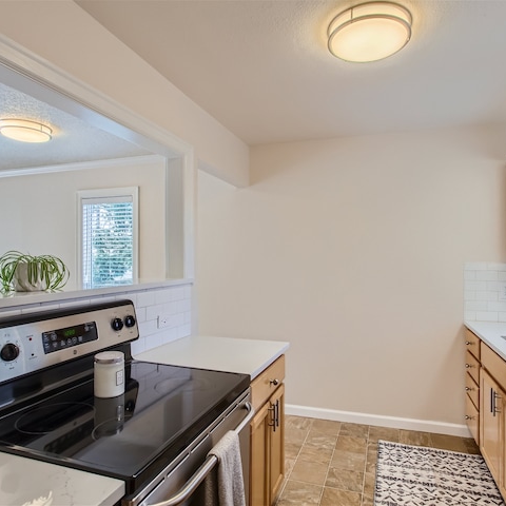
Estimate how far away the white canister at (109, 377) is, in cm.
123.3
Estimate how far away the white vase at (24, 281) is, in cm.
146.2
